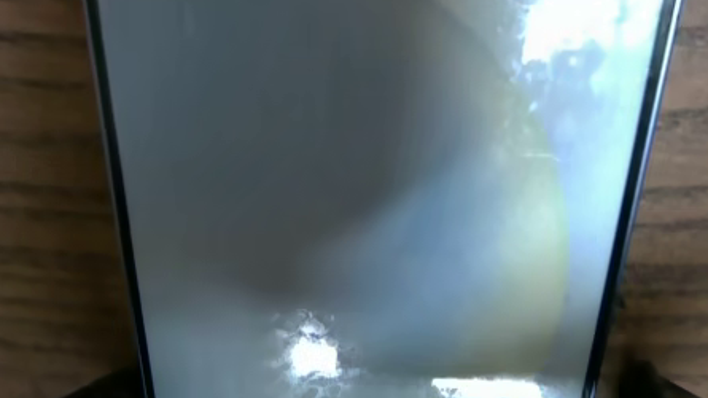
Query: Report the depth value at pixel (606, 355). A rough figure will do.
Result: About 9 cm.
Query: Camera distance of the phone at (358, 164)? A rough figure will do.
Result: The depth is 7 cm.
Query: So how far away from us is pixel (597, 31) in this picture? A rough figure will do.
Result: 6 cm or so.
Query: What distance separates pixel (557, 311) from the camera? A rough figure will do.
Result: Roughly 8 cm.
Query: Work out how far pixel (400, 288) is from the phone at (358, 164). A rough figure will do.
Result: I'd say 2 cm.
Query: What is the true 3D distance from pixel (557, 311) to pixel (597, 31)? A rough figure will do.
Result: Straight line: 4 cm.
